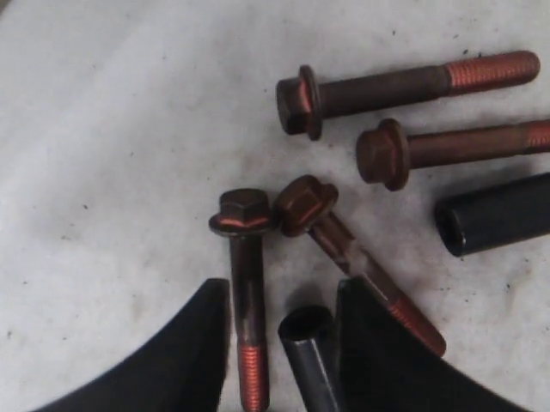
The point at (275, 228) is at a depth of 12.1cm.
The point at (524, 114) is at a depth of 12.9cm.
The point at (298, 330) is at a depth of 13.0cm.
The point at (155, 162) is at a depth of 12.7cm.
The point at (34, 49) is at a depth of 11.8cm.
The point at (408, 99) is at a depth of 11.7cm.
